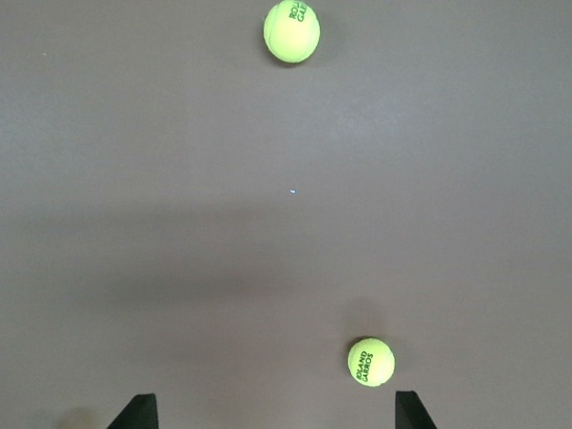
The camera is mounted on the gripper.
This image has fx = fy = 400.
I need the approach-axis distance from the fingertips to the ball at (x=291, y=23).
33.6 centimetres more.

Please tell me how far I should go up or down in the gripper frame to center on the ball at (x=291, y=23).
It's 28.7 centimetres up.

